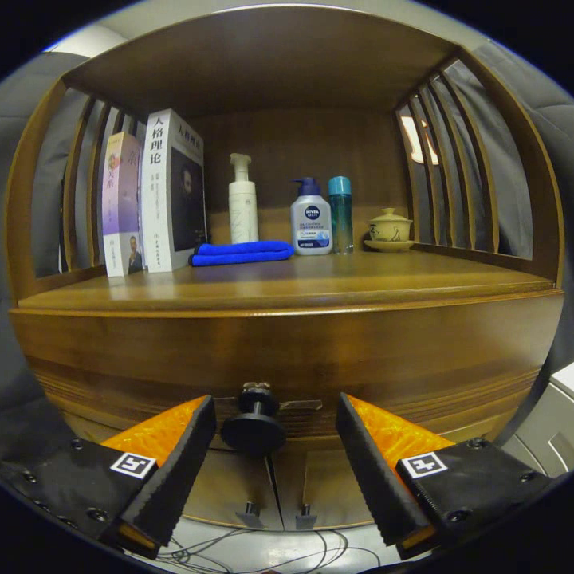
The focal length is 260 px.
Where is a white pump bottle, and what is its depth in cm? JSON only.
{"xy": [242, 203], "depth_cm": 36.6}
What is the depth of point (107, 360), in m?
0.163
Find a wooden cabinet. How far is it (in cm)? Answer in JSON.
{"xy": [283, 351], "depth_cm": 15.0}
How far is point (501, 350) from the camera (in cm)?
14.2
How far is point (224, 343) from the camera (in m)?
0.151
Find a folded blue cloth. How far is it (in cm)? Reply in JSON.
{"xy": [242, 253], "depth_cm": 33.1}
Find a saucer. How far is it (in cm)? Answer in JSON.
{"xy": [390, 247], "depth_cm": 38.0}
